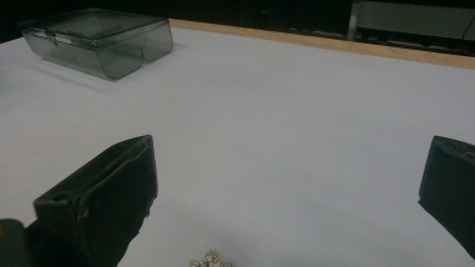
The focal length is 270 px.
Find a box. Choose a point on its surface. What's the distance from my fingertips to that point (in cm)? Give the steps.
Where the fingertips would meet: pixel (281, 146), depth ≈ 11.2 cm
Box: pixel (97, 40), depth ≈ 32.4 cm
Ahead = object depth - fingertip depth = 32.4 - 11.2 = 21.2 cm
Right of the fingertips ≈ -20.4 cm
Down from the fingertips ≈ -11.5 cm
Distance = sqrt(ahead^2 + right^2 + down^2) = sqrt(21.2^2 + (-20.4)^2 + (-11.5)^2) = 31.6 cm
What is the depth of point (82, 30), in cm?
36.4
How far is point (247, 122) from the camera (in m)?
0.270
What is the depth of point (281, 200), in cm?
19.5
